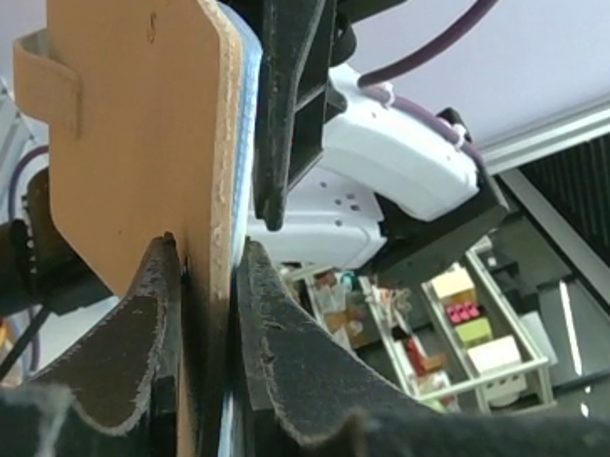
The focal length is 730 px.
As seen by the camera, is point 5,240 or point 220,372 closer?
point 220,372

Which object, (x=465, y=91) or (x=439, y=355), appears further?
(x=439, y=355)

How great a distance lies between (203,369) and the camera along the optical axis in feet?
0.368

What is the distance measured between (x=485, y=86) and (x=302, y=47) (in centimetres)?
65.6

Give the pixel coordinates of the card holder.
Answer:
(141,129)

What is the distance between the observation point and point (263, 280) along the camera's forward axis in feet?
0.385

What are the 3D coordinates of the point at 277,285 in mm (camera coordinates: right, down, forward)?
(-5, 9, 115)

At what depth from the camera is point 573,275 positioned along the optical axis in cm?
479.3

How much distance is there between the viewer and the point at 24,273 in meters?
0.466

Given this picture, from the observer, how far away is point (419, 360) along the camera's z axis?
15.220 feet

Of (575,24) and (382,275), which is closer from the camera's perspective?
(382,275)

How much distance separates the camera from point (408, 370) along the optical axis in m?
4.462

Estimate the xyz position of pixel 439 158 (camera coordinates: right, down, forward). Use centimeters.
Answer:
(8.9, -4.8, 49.8)

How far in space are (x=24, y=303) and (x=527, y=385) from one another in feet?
14.163

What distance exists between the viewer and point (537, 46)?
80.6cm

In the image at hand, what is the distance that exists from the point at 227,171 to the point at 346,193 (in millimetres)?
434

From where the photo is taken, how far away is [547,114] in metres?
0.856
